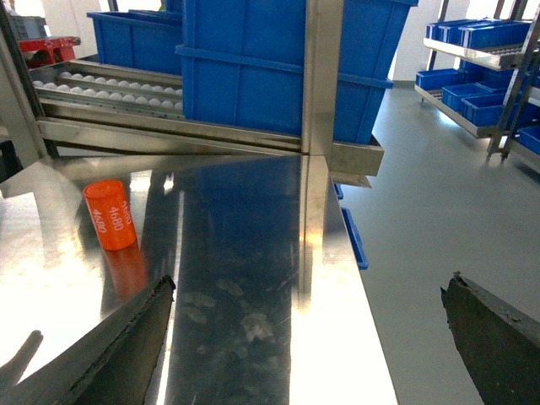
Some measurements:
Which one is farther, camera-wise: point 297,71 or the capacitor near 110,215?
point 297,71

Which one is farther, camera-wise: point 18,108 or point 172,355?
point 18,108

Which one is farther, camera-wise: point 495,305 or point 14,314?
point 14,314

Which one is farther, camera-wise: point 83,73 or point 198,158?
point 83,73

